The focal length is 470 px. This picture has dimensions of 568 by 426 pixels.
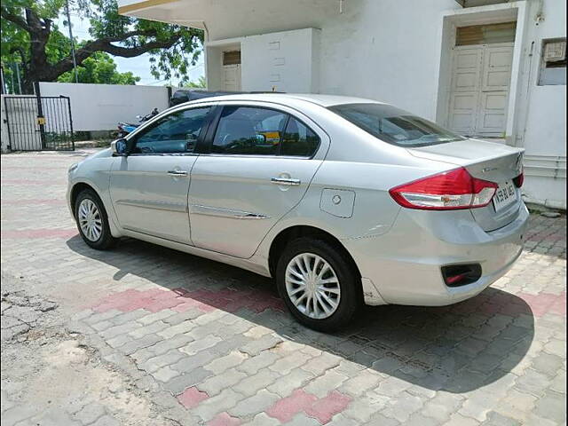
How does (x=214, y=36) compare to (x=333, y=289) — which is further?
(x=214, y=36)

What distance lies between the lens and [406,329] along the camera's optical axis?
354 cm

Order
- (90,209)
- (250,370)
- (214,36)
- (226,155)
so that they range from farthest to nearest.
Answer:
(214,36), (90,209), (226,155), (250,370)

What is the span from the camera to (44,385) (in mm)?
2816

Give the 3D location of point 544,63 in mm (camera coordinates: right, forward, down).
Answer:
(3770, 6809, -2165)

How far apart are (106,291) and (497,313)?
333 cm

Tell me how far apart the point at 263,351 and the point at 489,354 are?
153 centimetres

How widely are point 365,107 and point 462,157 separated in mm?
1069

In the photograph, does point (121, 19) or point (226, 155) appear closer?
point (226, 155)

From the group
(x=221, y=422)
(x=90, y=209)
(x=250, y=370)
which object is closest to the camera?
(x=221, y=422)

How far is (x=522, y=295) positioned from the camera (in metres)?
4.11

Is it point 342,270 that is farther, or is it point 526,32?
point 526,32

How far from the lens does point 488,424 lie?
8.19 ft

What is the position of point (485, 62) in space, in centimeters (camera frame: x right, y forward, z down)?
(334, 781, -250)

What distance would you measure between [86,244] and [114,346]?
263cm

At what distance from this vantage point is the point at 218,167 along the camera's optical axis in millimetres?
3918

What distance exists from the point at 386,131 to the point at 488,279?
1.24 metres

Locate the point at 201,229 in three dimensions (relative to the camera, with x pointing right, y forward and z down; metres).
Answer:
(-0.72, 4.11, 0.14)

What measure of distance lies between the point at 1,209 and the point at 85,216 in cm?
375

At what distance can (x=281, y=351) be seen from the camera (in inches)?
127

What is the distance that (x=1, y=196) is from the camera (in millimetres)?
1789

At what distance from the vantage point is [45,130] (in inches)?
669

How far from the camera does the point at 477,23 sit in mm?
7691
